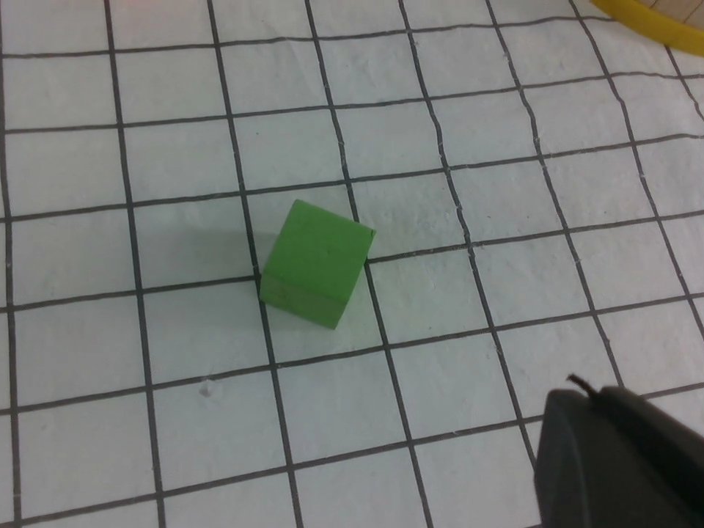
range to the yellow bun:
Not found.
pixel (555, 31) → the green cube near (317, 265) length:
20.5cm.
